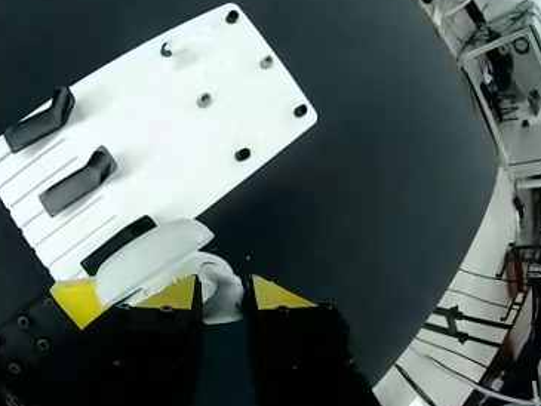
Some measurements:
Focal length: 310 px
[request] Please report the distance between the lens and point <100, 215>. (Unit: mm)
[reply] Maybe 230 mm.
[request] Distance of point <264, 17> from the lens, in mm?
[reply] I'd estimate 307 mm.
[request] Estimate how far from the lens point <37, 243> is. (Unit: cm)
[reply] It's about 20.6 cm away.
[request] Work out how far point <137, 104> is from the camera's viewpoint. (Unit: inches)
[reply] The depth is 9.5 in.
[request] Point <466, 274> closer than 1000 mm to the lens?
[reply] no
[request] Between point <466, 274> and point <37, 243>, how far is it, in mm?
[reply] Best guess: 2250 mm.
